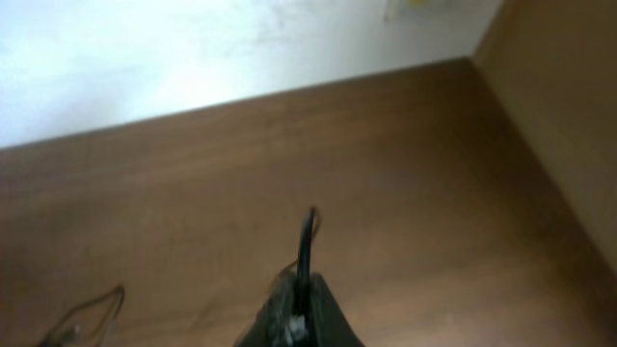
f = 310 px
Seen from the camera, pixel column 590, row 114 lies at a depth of 49 centimeters.
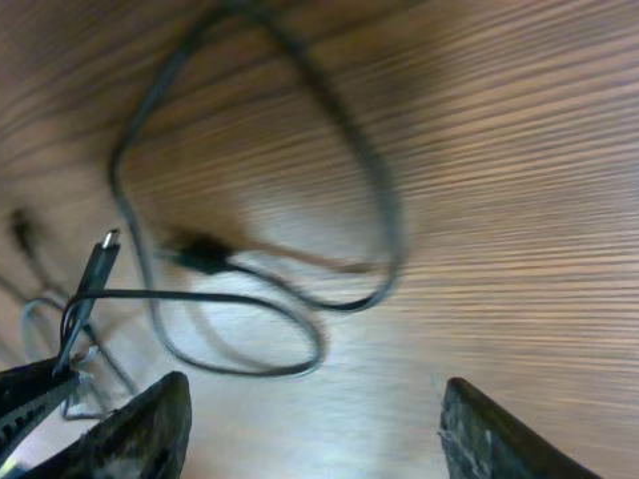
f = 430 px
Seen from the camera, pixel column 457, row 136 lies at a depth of 11 centimeters.
